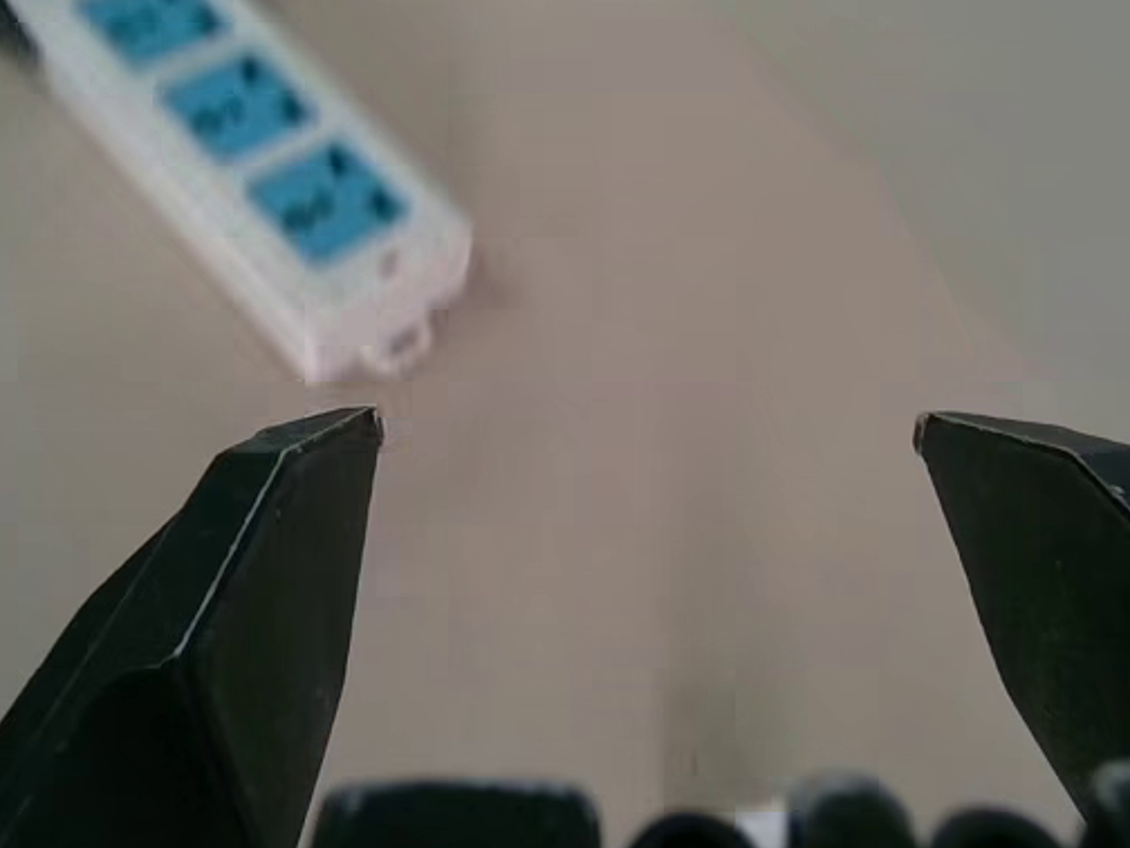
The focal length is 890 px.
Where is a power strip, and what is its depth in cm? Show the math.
Pixel: (319, 223)
Edge pixels: (135, 182), (292, 44)
Size in pixels = √((292 − 135)² + (182 − 44)²) = 209 px
Actual size ≈ 5.9 cm
Depth = focal length × actual size ÷ size in pixels = 890 × 5.9 ÷ 209 = 25.1 cm
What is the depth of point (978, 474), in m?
0.091
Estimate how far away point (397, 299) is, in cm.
24.1
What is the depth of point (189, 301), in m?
0.242
